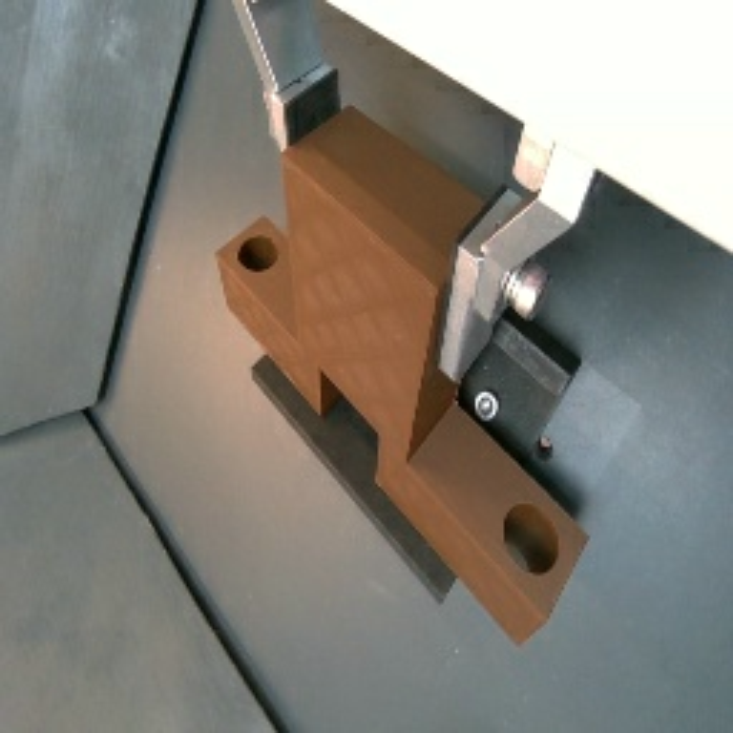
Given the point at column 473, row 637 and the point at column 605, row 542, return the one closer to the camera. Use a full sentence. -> For the point at column 473, row 637 versus the point at column 605, row 542, closer to the camera is the point at column 605, row 542.
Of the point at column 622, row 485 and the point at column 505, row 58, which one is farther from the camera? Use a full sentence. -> Between the point at column 622, row 485 and the point at column 505, row 58, the one that lies farther from the camera is the point at column 622, row 485.
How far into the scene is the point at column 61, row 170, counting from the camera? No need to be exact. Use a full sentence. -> The estimated depth of the point at column 61, row 170 from the camera is 287 millimeters.
